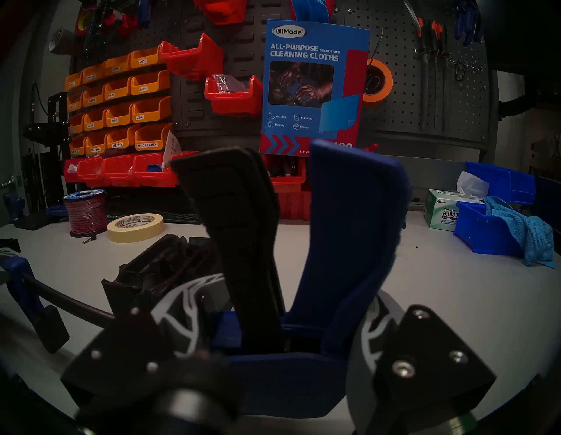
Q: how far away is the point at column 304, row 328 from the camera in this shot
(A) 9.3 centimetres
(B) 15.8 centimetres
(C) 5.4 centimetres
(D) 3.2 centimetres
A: (A)
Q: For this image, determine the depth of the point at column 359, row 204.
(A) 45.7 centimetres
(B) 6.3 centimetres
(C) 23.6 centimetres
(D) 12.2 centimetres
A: (B)
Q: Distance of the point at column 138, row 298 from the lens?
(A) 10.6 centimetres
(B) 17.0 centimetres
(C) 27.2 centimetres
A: (B)
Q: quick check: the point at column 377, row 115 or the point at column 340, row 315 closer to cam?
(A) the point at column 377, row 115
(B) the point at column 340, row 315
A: (B)
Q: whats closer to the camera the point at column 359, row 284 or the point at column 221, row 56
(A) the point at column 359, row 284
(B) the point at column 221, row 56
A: (A)
